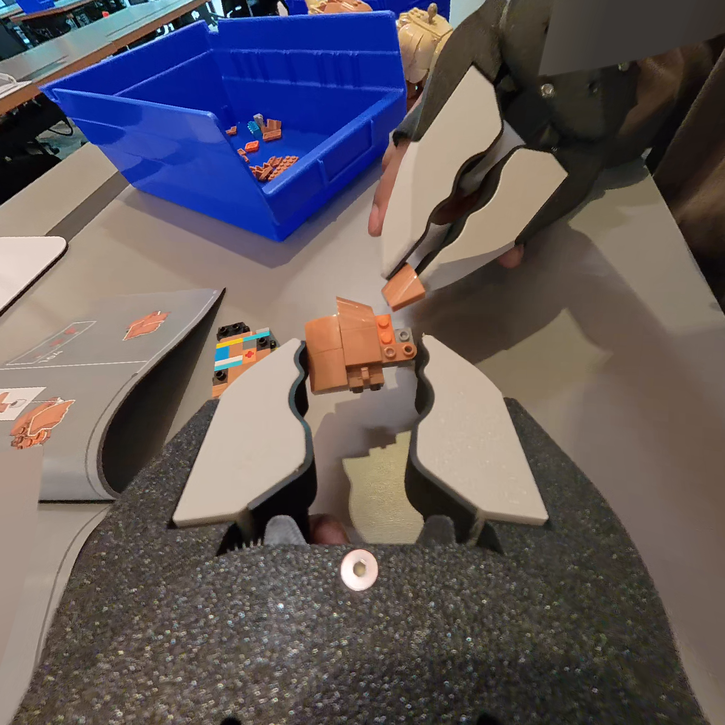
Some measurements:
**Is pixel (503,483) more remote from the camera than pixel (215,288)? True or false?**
false

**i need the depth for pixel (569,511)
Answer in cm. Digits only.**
6

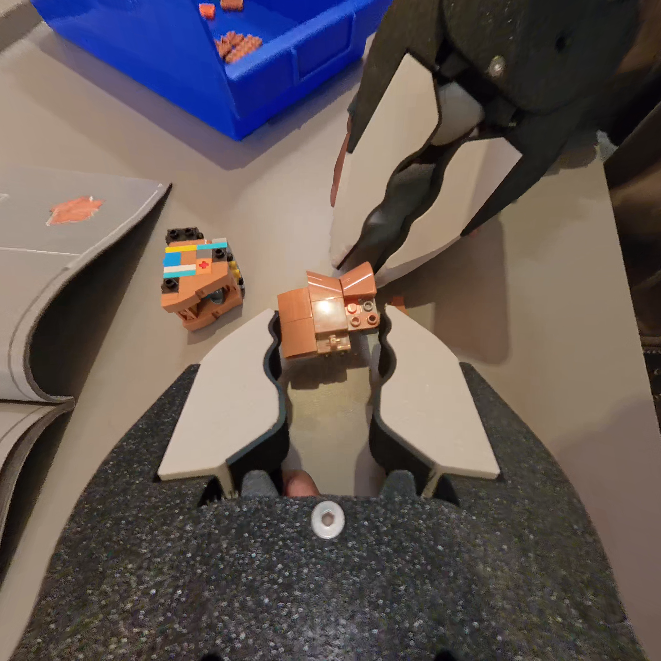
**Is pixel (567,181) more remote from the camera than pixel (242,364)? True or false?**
true

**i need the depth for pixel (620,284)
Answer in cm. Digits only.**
19

